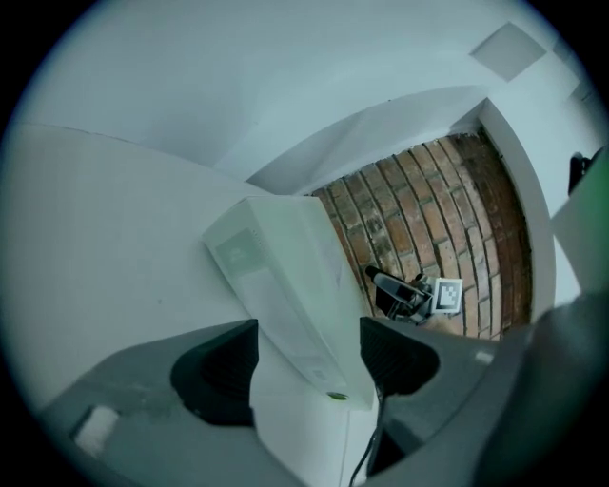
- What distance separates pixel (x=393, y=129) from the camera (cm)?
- approximately 27.8 cm
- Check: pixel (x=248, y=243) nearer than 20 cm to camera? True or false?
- true
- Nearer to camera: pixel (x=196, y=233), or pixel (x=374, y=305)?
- pixel (x=196, y=233)
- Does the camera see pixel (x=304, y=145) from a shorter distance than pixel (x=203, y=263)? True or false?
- false
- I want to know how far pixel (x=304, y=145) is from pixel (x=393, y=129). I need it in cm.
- approximately 23.9 cm
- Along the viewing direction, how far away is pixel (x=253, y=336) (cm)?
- approximately 7.0 cm
